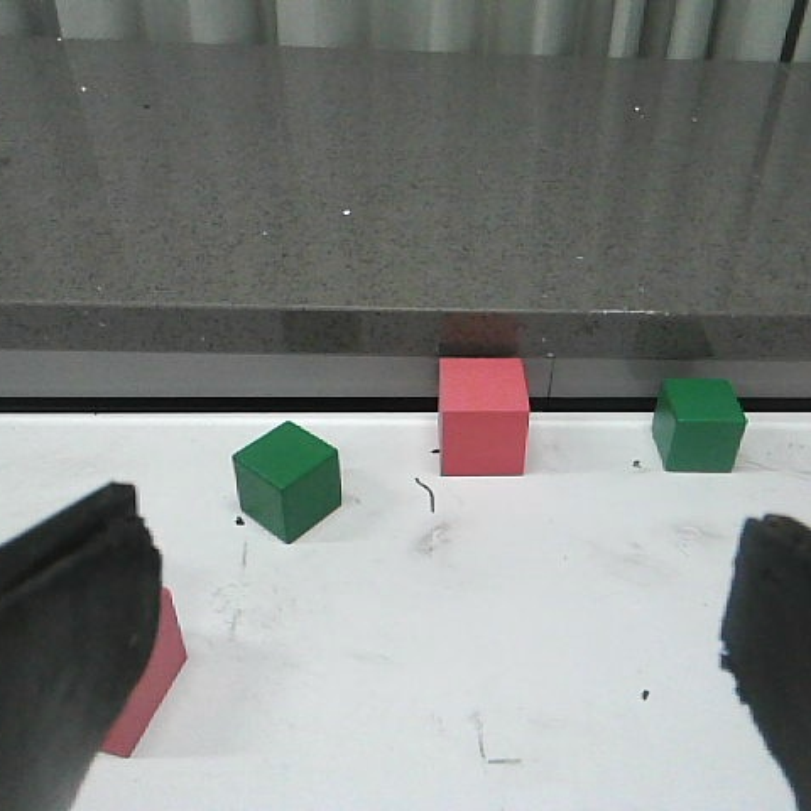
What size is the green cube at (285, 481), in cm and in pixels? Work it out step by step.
Physical size: about 7.1 cm
Edges: (245, 511), (332, 446)
Apparent size = sqrt((332 - 245)^2 + (511 - 446)^2) = 109 px
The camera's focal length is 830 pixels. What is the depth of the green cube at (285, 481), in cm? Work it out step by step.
Distance from the camera = focal length * physical size / apparent size = 830 * 7.1 / 109 = 54.1 cm
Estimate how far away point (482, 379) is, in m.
0.573
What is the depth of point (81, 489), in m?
0.559
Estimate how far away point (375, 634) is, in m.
0.473
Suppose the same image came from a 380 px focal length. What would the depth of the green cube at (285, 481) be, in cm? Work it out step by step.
Distance from the camera = focal length * physical size / apparent size = 380 * 7.1 / 109 = 24.8 cm
